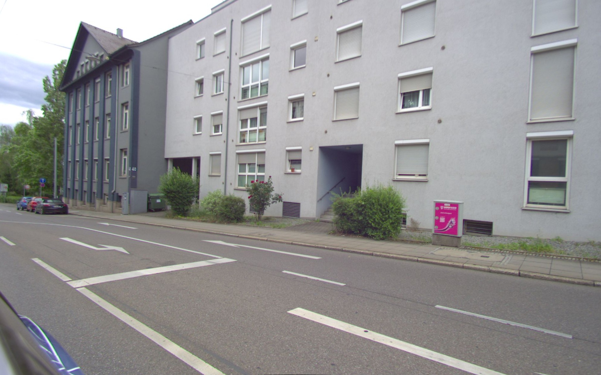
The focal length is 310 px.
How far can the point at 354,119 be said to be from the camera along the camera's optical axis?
46.9 feet

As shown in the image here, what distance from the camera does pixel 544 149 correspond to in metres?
9.97

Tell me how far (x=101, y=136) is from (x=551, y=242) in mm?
32611

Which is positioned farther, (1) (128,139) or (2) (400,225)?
(1) (128,139)

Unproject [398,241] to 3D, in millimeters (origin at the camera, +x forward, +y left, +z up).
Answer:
(9979, -3285, -1700)

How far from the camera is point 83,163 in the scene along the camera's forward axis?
32600 millimetres

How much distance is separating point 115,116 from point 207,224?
56.2ft

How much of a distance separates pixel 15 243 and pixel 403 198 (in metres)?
12.3

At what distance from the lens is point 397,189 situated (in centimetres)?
1079

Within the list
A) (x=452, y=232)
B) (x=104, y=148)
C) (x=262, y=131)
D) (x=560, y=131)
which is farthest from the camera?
(x=104, y=148)

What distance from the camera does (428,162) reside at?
12.2 meters

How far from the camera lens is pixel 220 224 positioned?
1600 cm

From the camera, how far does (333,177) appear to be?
16649 mm

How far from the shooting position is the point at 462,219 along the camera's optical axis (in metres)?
8.73

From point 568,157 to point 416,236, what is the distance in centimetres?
512

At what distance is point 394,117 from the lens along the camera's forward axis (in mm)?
13009

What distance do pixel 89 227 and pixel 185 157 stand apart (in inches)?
398

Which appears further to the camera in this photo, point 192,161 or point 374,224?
point 192,161

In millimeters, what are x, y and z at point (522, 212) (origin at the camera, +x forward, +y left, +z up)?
(10107, -7327, -833)

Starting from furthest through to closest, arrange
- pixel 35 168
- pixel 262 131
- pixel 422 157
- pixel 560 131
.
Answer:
pixel 35 168 → pixel 262 131 → pixel 422 157 → pixel 560 131

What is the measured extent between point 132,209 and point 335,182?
1645 centimetres

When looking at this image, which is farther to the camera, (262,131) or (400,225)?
(262,131)

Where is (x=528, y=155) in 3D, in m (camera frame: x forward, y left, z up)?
(10.17, -7.59, 0.99)
